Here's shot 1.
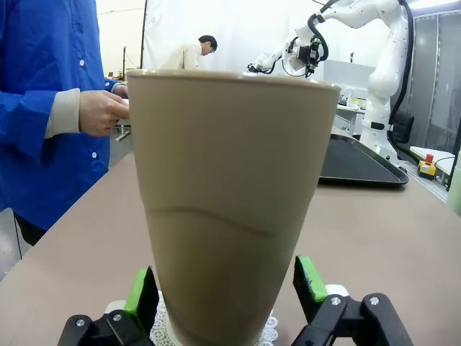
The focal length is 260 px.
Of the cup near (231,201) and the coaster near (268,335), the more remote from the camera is the coaster.
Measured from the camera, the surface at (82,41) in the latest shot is 18.1in away.
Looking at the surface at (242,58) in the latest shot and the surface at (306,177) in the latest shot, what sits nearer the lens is the surface at (306,177) in the latest shot.
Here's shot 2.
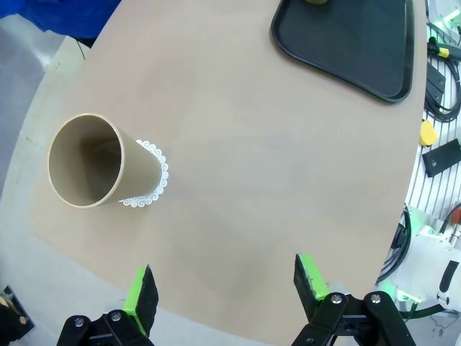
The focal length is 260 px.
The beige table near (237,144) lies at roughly 14.4in from the camera.
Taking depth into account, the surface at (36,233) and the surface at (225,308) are 13.5in apart.
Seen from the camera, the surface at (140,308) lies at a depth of 3.9in.
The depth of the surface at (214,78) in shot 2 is 14.6in.
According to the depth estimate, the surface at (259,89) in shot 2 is 14.5in from the camera.
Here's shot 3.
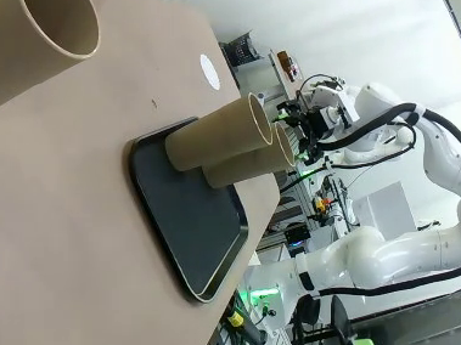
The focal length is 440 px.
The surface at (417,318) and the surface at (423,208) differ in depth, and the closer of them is the surface at (423,208).
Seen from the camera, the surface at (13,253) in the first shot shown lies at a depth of 49.2in.
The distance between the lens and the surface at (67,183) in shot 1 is 18.6in.
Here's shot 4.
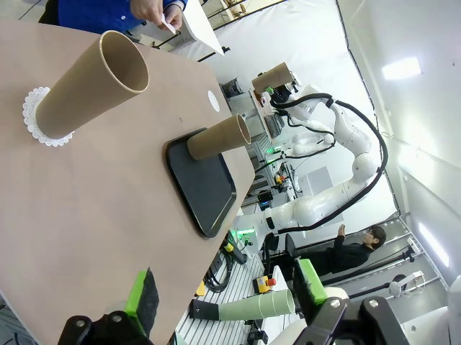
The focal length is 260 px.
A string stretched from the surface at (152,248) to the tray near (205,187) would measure 12.1in.
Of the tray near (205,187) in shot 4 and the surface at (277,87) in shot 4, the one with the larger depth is the surface at (277,87) in shot 4.
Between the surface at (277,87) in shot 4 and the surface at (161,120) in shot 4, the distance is 24.0in.
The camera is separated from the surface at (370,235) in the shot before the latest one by 42.8in.
